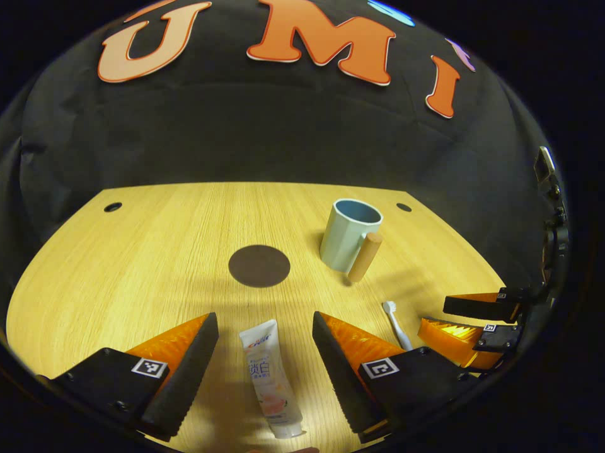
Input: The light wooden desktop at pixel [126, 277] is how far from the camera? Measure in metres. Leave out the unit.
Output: 0.171
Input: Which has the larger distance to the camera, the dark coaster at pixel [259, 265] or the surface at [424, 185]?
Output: surface at [424, 185]
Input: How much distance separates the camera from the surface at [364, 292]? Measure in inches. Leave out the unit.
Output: 9.3
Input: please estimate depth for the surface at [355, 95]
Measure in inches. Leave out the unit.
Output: 13.2
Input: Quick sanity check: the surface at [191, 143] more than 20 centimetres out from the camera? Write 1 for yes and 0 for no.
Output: 1
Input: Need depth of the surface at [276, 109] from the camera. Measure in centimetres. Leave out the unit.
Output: 33.9
